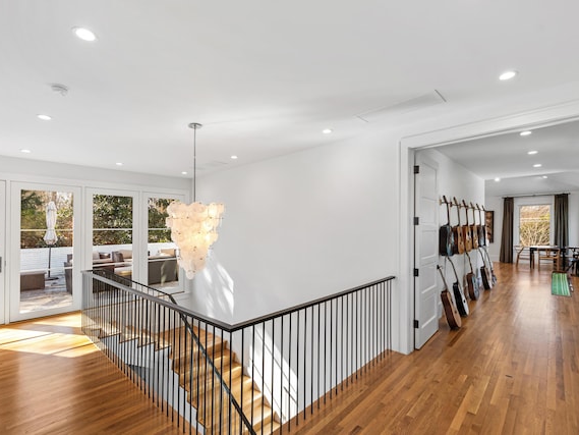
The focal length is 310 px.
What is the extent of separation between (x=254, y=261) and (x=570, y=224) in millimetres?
10874

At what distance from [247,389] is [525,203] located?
11557 mm

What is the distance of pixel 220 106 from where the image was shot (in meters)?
3.00

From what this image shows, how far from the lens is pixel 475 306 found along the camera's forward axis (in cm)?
557

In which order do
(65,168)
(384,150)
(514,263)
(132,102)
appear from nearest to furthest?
(132,102)
(384,150)
(65,168)
(514,263)

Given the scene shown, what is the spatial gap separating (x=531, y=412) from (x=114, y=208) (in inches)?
268

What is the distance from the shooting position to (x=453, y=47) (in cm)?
206

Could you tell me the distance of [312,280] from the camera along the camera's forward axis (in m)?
4.65

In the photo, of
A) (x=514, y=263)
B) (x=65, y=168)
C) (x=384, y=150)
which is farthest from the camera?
(x=514, y=263)

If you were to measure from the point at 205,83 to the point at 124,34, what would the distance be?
74 centimetres

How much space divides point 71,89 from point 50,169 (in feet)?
12.3

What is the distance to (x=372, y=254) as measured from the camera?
153 inches

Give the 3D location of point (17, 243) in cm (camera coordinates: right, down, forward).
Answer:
(-457, 45, 505)

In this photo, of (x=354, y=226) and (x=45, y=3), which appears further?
(x=354, y=226)

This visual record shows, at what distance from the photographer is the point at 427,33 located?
6.23 ft

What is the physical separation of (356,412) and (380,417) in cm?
18

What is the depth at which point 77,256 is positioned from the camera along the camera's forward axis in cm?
569

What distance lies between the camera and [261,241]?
5.56m

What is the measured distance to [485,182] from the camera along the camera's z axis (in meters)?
9.18

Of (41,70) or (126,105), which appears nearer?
(41,70)

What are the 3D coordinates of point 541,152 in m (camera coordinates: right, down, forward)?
(3.96, -1.02, 5.02)

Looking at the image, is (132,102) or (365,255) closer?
(132,102)

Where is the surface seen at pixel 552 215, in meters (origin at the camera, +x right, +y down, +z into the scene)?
(8.91, -0.07, 10.88)
